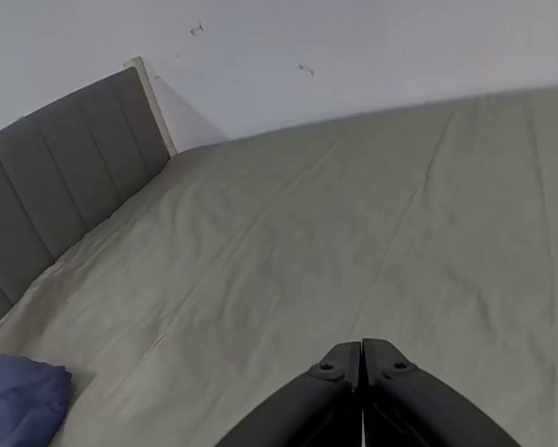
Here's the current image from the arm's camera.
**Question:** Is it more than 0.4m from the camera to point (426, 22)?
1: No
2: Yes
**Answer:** 2

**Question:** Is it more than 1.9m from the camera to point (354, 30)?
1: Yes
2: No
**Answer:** 2

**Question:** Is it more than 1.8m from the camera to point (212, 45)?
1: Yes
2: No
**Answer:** 2

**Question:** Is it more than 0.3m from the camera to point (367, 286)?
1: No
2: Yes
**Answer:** 2

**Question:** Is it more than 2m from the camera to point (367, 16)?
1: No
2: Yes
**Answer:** 1

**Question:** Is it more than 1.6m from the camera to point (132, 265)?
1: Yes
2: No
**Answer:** 2

